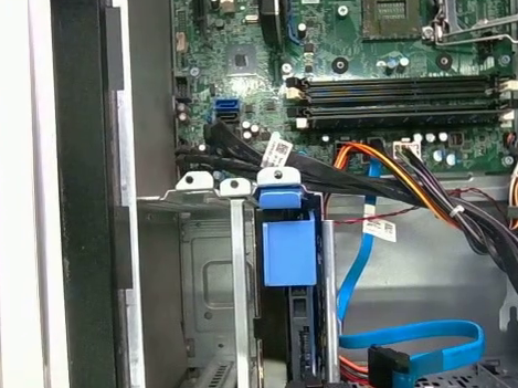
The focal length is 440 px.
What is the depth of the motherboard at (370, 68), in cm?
32.1
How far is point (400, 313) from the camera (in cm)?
33.9
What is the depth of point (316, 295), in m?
0.186
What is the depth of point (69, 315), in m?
0.164
